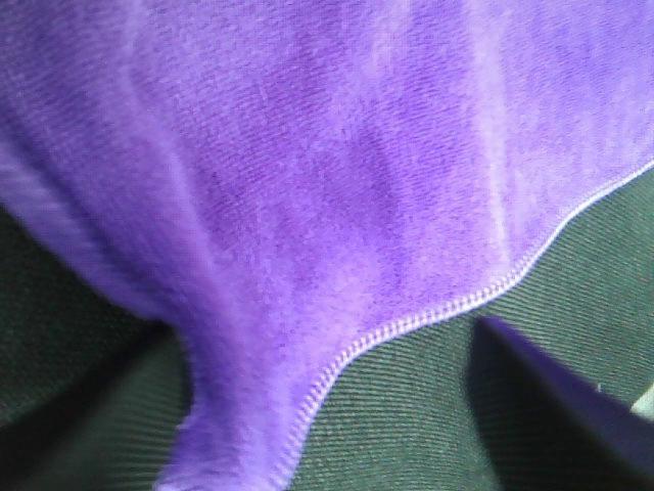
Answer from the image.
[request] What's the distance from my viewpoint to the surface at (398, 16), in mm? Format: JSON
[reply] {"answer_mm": 116}
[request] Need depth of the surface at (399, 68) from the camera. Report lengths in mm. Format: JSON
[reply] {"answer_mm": 120}
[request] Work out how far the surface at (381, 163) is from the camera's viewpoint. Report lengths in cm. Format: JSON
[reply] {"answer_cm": 12.5}
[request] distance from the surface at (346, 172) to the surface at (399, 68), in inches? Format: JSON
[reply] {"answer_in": 1.1}
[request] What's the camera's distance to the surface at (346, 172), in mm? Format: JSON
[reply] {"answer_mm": 121}
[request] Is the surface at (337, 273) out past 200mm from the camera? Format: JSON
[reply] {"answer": false}
